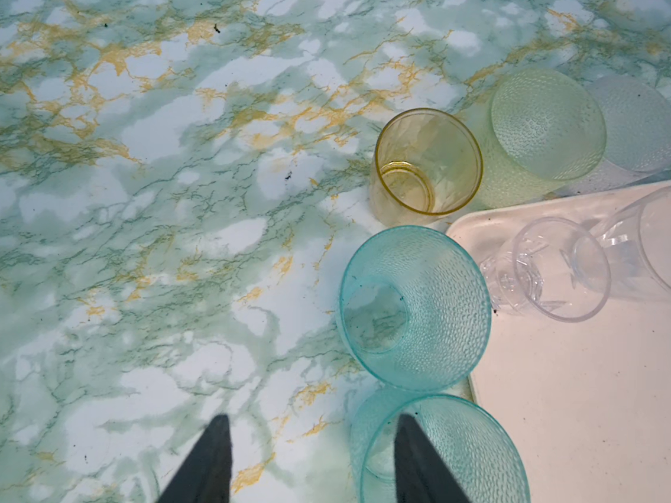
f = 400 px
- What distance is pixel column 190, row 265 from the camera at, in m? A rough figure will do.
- approx. 0.32 m
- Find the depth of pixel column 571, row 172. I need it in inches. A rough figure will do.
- approx. 10 in
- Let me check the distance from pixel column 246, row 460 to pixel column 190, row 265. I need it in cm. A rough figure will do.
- approx. 14 cm
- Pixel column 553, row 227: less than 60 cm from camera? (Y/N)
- Y
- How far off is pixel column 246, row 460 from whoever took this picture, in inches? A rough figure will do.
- approx. 12 in
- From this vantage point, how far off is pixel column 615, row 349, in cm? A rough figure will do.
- approx. 34 cm
